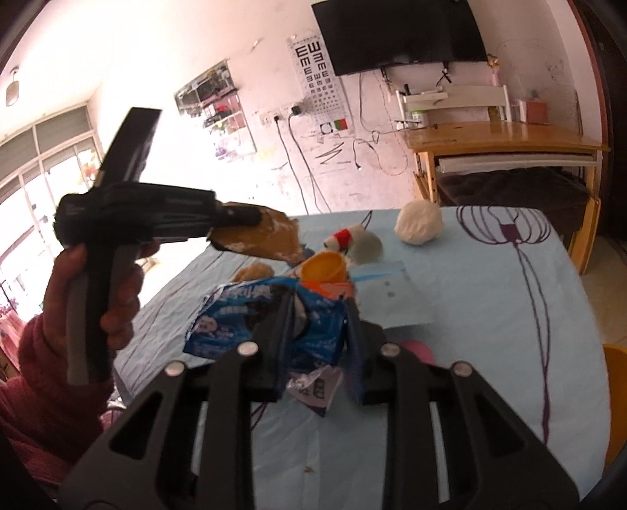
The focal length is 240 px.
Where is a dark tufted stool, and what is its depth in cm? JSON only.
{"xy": [499, 183], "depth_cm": 89.0}
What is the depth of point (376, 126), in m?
1.314
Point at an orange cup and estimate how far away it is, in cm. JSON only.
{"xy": [327, 266], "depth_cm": 21.7}
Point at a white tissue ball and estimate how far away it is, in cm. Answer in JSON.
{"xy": [419, 224], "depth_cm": 25.5}
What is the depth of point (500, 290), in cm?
17.1
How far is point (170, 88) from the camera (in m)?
1.442
